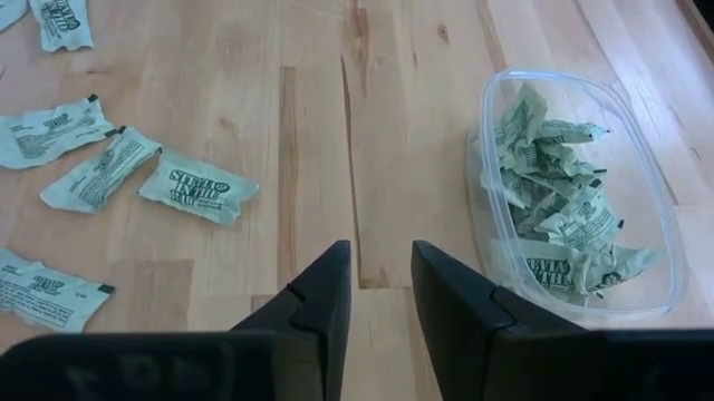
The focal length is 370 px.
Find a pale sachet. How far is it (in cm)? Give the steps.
Position in the image: (202, 189)
Opposite edges: (154, 172), (240, 203)
Size in the image = √((240 - 154)² + (203 - 172)²) = 91 px
Actual size ≈ 5.1 cm
Distance = focal length × actual size / size in the image = 370 × 5.1 / 91 = 20.7 cm
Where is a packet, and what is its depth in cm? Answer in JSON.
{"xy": [40, 134], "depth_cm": 20.2}
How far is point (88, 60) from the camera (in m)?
0.230
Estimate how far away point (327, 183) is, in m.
0.220
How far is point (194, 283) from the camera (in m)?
0.185
